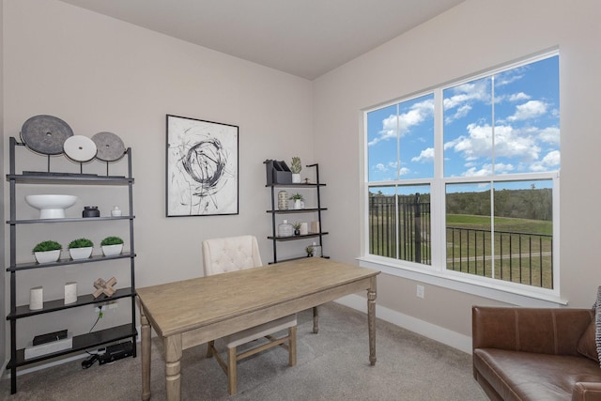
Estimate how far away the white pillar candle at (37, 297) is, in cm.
204.9
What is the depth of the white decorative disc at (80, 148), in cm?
217.2
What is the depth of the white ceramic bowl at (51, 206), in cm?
205.3
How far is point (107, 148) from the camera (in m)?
2.361
